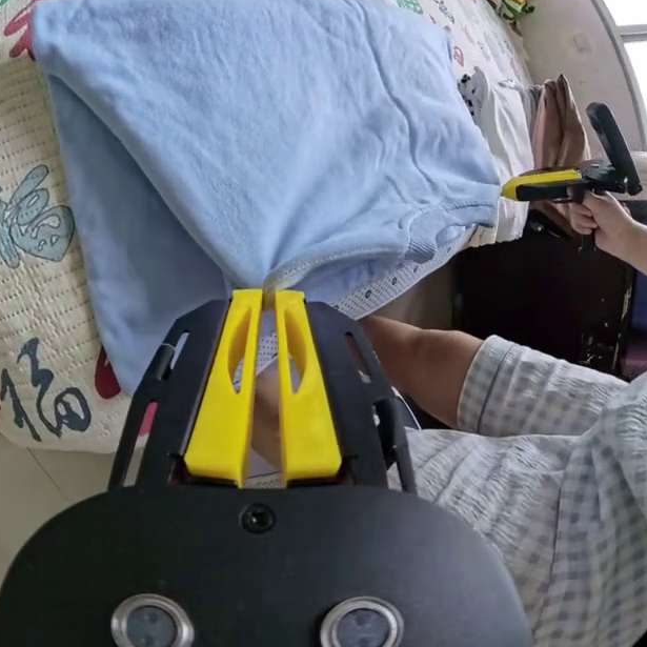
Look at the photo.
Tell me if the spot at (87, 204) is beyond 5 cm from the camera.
Yes
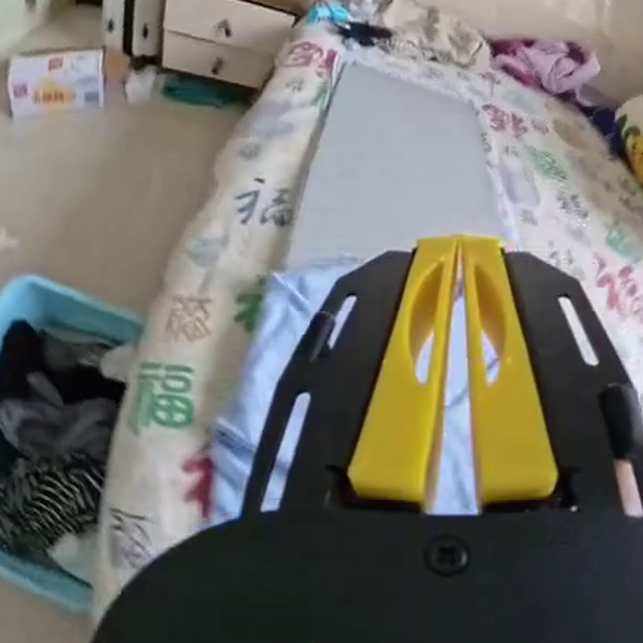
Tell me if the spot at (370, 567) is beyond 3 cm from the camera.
Yes
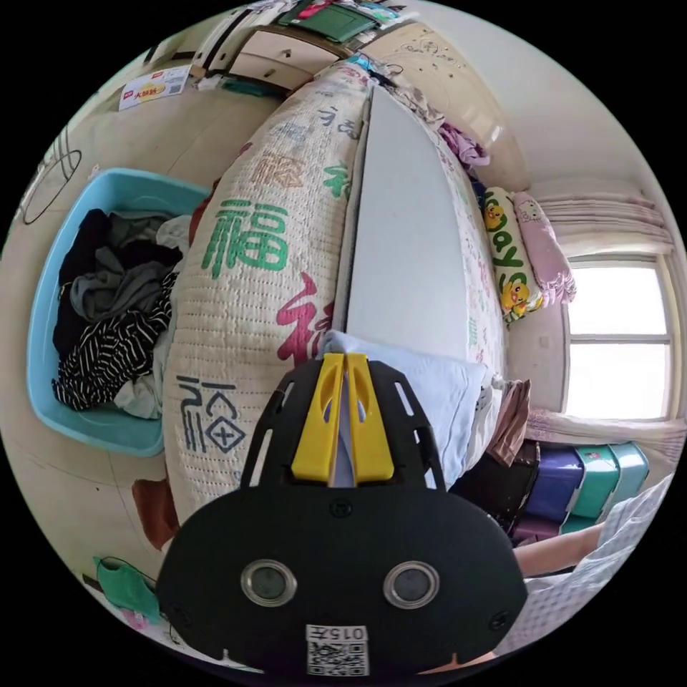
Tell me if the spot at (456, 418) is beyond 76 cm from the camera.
No
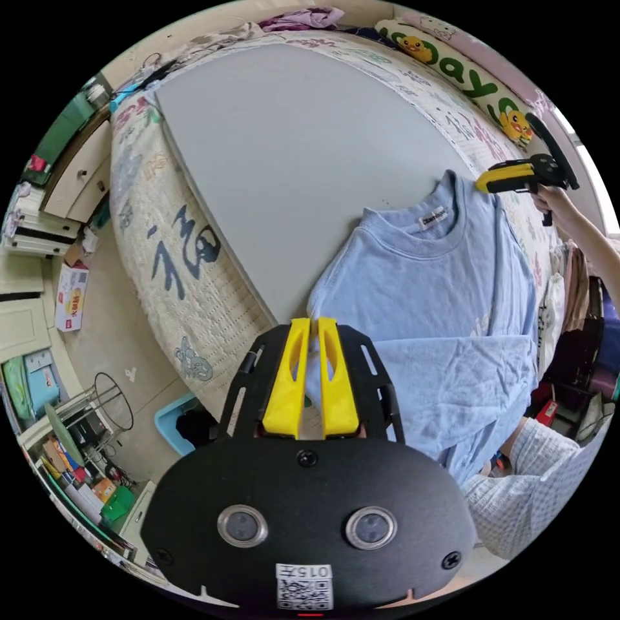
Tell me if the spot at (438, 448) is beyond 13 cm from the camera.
Yes
